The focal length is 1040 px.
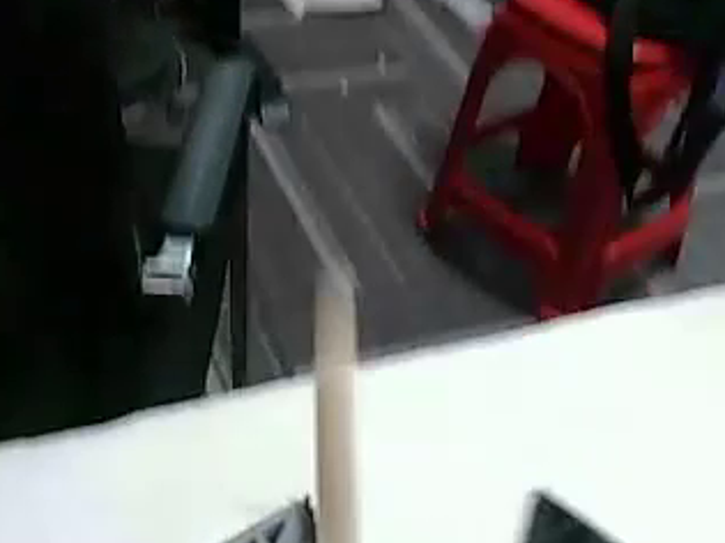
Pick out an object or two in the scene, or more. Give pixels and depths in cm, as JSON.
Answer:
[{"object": "red stool", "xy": [583, 150], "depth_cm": 130.7}]

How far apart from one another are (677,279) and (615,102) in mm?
406

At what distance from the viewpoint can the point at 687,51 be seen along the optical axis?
124.3cm

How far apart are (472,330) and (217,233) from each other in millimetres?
719

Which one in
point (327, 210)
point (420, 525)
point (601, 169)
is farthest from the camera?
point (327, 210)

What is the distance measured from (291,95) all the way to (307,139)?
0.122 metres

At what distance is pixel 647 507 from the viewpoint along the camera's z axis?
405 millimetres

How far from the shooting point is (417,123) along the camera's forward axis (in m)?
1.700

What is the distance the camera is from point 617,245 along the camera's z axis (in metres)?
1.378

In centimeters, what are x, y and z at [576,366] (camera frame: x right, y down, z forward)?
(9.4, 4.2, 45.5)

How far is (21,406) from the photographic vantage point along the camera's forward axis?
2.229ft

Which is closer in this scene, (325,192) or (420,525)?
(420,525)

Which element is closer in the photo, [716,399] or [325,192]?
[716,399]

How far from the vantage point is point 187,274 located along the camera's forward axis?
25.84 inches

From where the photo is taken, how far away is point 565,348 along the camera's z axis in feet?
1.517

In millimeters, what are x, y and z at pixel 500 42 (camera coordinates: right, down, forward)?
(174, -287, 1326)

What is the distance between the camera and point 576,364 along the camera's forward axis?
1.497 ft

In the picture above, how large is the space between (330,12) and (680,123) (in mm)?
807
